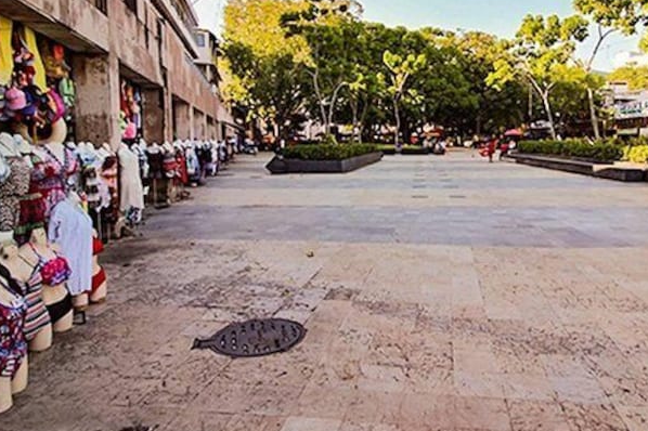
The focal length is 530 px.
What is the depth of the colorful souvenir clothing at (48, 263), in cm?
369.1
